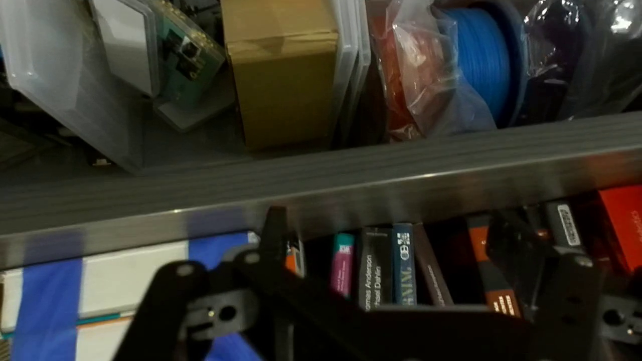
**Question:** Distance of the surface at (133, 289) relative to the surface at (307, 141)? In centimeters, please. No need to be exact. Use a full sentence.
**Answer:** As the crow flies, the surface at (307, 141) to the surface at (133, 289) is 25 cm.

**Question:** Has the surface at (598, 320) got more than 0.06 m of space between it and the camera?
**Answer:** yes

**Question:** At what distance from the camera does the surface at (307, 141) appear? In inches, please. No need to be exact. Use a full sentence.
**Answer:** In this image, the depth of the surface at (307, 141) is roughly 18 in.

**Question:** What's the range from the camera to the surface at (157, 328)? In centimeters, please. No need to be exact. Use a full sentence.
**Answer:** In this image, the depth of the surface at (157, 328) is roughly 8 cm.

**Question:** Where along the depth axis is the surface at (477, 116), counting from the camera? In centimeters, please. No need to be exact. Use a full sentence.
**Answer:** The distance between the lens and the surface at (477, 116) is 32 cm.

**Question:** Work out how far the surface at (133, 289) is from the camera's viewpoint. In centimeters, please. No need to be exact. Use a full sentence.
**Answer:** The surface at (133, 289) is at a depth of 28 cm.

